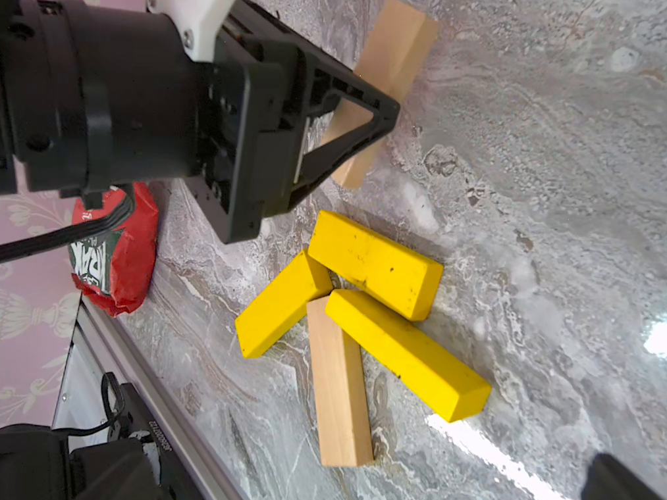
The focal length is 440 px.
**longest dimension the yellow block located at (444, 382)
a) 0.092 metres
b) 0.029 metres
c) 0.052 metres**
a) 0.092 metres

